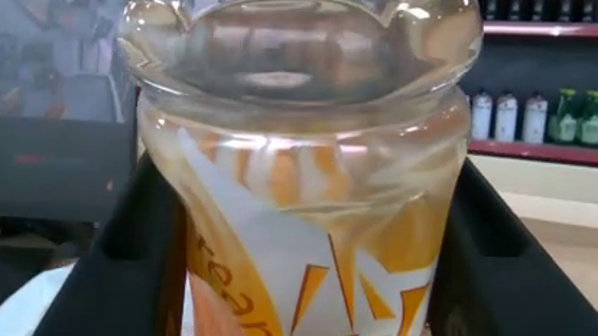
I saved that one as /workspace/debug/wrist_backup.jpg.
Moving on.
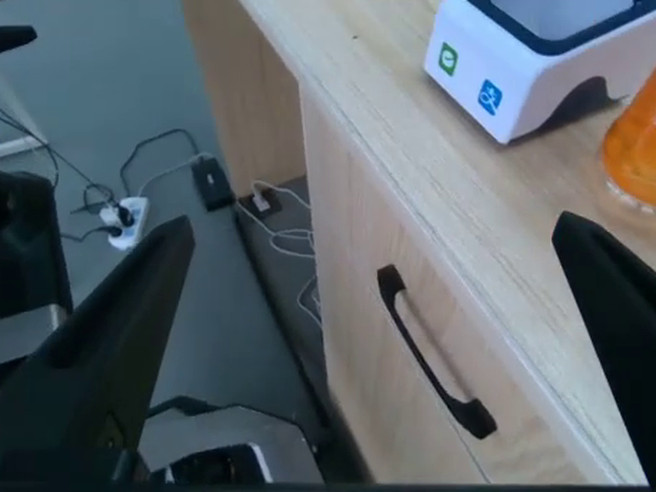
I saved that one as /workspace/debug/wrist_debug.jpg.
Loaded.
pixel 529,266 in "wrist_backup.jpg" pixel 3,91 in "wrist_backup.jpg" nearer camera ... Pixel 529,266 in "wrist_backup.jpg"
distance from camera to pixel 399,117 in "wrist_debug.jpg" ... 0.32 metres
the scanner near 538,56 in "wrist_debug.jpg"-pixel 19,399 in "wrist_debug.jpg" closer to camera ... Pixel 19,399 in "wrist_debug.jpg"
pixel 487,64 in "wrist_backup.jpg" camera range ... 1.79 metres
